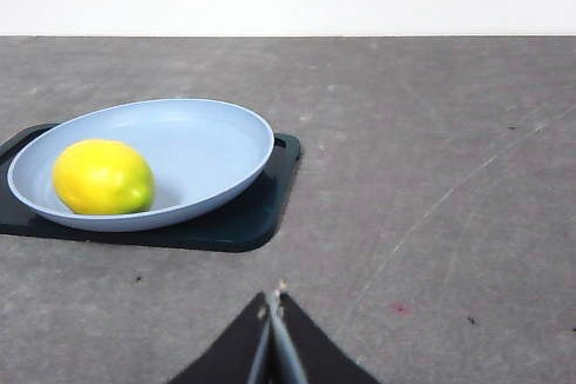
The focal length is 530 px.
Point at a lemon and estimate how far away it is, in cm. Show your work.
Position in the image: (101, 176)
Opposite edges: (52, 176), (152, 176)
Span in pixels = 152 - 52 = 100 px
Actual span: about 6.5 cm
Distance from the camera = focal length * actual span / span in pixels = 530 * 6.5 / 100 = 34.5 cm
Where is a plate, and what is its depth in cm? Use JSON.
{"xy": [206, 149], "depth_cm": 45.3}
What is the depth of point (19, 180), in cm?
39.0
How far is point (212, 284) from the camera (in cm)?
32.6
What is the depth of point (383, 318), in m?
0.293
